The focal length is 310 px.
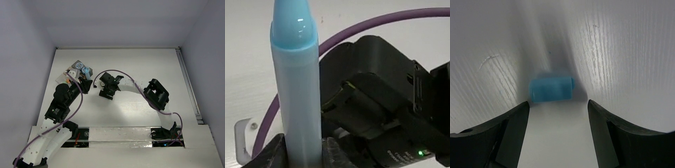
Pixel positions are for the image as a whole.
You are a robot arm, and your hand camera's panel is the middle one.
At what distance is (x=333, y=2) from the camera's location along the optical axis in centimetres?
63.4

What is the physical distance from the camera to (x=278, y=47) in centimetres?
8.9

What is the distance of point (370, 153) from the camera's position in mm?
265

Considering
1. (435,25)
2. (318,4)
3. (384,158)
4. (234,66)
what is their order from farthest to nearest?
(435,25)
(318,4)
(234,66)
(384,158)

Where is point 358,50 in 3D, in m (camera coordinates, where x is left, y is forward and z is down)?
(-0.014, 0.208, -0.022)

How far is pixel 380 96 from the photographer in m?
0.21

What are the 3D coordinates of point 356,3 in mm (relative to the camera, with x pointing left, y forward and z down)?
(-38, 658, -164)

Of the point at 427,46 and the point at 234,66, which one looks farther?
the point at 427,46

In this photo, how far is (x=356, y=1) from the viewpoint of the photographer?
0.66 meters

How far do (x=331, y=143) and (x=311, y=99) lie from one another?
31 millimetres

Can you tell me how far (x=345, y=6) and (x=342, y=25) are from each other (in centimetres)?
5.5

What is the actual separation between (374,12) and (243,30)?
280 mm

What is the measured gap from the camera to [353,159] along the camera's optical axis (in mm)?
273

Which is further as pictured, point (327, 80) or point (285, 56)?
point (327, 80)

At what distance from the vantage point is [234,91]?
17.71 inches

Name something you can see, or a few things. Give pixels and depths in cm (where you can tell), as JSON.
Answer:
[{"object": "purple cable", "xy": [420, 14]}, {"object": "light blue pen", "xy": [296, 70], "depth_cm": 9.3}]

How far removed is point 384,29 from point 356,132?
439 millimetres

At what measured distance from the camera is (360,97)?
0.21 m
